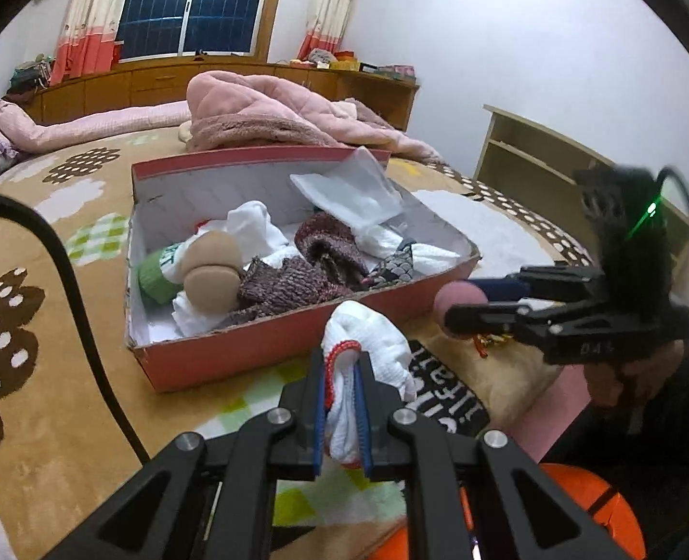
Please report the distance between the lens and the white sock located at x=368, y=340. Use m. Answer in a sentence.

From where the picture was taken, the white sock located at x=368, y=340 is about 0.129 metres away.

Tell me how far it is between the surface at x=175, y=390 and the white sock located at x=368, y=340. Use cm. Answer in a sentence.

The surface at x=175, y=390 and the white sock located at x=368, y=340 are 12.0 centimetres apart.

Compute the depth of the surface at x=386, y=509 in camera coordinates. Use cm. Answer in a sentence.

Measured from the camera, the surface at x=386, y=509 is 12.1 centimetres away.

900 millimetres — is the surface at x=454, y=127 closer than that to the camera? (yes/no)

no

